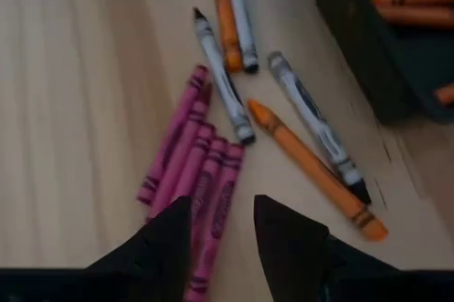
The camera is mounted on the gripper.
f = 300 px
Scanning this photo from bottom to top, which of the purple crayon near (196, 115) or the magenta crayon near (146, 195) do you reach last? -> The purple crayon.
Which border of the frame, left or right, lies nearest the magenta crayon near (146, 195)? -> Left.
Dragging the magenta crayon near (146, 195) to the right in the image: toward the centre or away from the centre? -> Toward the centre.
